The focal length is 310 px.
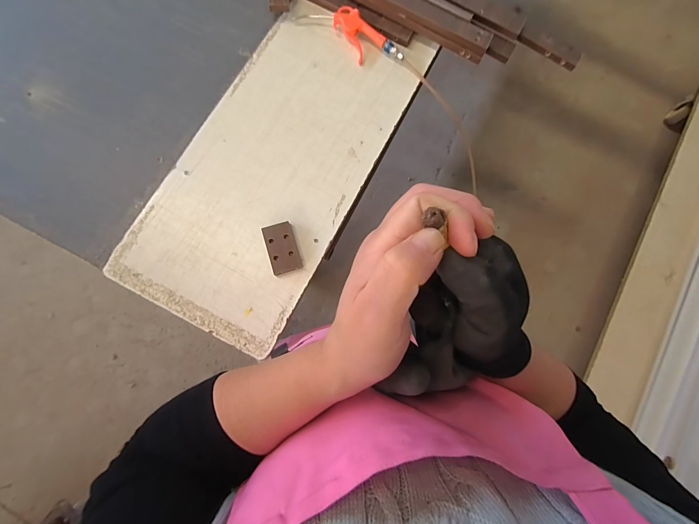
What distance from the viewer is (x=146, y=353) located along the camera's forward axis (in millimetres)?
1272

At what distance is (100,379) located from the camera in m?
1.232

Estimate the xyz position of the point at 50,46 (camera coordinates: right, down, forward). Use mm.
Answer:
(-720, -520, 752)

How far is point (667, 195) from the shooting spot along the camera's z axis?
1.239m

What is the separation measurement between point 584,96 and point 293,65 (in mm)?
1557

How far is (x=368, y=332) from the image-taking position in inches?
6.05

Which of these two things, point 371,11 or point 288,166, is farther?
point 371,11

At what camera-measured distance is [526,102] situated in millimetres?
1616

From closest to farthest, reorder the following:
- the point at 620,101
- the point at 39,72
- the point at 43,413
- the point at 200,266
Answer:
the point at 200,266
the point at 39,72
the point at 43,413
the point at 620,101

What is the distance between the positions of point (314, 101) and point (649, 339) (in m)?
1.411

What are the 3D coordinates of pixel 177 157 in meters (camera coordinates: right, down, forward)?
(-0.387, -0.236, 0.702)

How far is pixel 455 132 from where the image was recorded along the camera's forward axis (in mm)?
1524

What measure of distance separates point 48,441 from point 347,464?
5.302ft

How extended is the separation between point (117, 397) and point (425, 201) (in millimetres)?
1515

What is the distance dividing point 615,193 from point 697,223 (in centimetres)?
28.9

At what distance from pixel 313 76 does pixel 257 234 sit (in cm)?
41.4

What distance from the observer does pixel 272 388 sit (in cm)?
20.4

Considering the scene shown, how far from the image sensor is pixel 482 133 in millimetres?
1610

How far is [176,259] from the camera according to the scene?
0.650m

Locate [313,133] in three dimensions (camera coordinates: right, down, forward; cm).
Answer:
(-8.3, -29.5, 72.0)

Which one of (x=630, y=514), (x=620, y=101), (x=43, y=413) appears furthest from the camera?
(x=620, y=101)

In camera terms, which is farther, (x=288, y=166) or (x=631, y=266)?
(x=631, y=266)
